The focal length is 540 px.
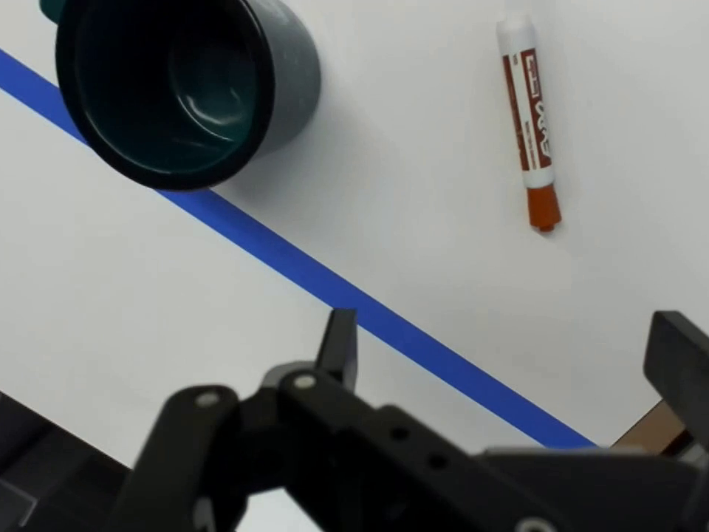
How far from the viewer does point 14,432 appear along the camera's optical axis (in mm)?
840

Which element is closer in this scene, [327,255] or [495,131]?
[495,131]

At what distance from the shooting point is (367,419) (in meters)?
0.10

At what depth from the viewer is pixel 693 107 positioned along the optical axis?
0.28 metres

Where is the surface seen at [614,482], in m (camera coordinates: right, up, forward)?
(0.042, -0.035, 0.085)

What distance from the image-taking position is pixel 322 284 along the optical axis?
371 mm

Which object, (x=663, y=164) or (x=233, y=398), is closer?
(x=233, y=398)

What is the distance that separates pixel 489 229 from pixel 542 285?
51mm

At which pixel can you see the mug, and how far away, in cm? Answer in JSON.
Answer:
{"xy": [295, 81], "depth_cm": 26.8}

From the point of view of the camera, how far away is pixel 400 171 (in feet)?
1.09

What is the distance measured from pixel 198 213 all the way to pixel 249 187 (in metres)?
0.04

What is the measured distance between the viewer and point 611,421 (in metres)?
0.36

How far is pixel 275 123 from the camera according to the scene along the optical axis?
25.1 cm

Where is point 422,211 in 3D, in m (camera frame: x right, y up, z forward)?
(0.043, 0.034, 0.338)

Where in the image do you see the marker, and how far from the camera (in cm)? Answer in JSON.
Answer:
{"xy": [530, 125], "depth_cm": 29.1}

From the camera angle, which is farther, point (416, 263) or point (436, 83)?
point (416, 263)

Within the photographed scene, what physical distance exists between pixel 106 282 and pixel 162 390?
3.67 inches

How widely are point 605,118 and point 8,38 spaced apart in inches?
14.36

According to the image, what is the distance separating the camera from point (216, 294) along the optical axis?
0.39 meters
